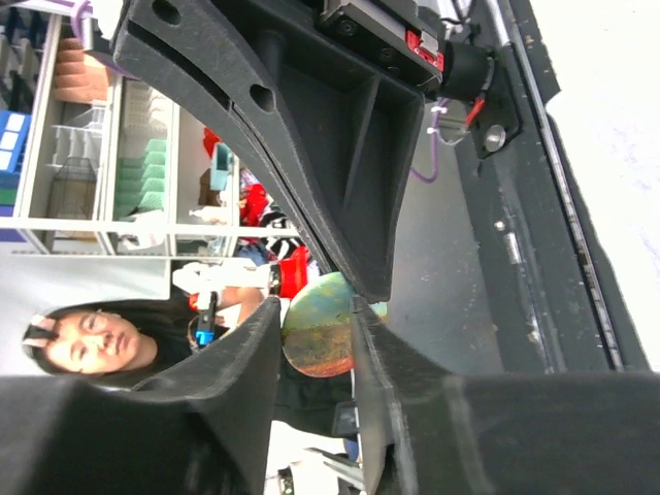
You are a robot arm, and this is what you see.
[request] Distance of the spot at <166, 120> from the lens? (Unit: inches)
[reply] 99.3 in
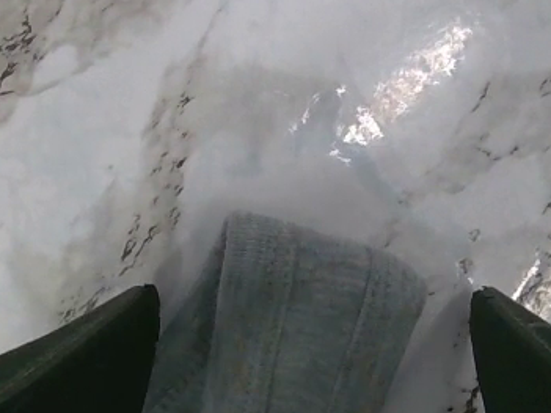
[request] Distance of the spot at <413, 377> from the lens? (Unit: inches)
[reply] 6.0 in
